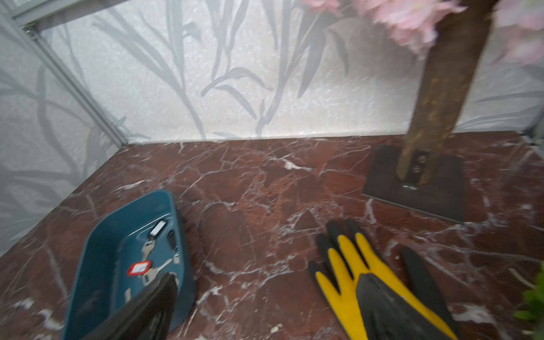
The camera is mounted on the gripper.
<question>In a mirrored copy of the camera image, which side of the red tag at x=138, y=268 would the yellow glove at x=340, y=295 appear on: left or right?</question>
<answer>Left</answer>
<question>Is `depth(the red tag at x=138, y=268) - depth(the yellow glove at x=340, y=295)` negative or positive?</question>
<answer>Positive</answer>
<question>Seen from the camera, in which direction would pushing the red tag at x=138, y=268 sideways first bring it nearer to the yellow glove at x=340, y=295: right or left?</question>
<answer>Right</answer>
